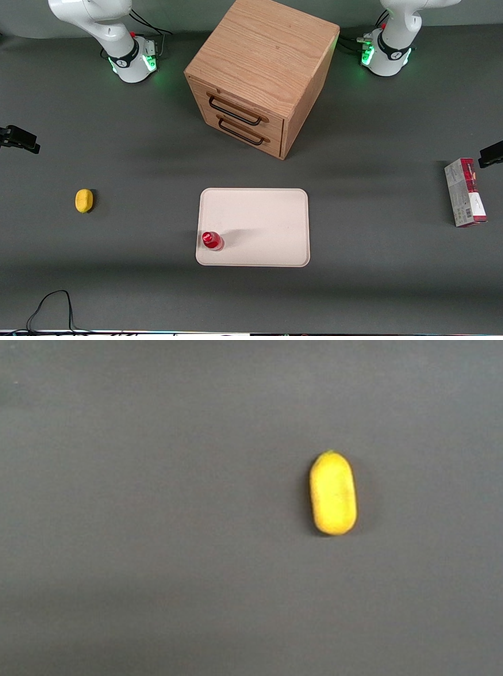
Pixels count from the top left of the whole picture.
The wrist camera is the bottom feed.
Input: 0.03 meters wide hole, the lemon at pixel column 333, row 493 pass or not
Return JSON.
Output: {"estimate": false}
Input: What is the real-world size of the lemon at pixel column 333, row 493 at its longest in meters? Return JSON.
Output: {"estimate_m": 0.087}
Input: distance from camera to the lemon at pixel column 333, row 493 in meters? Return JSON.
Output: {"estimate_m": 0.523}
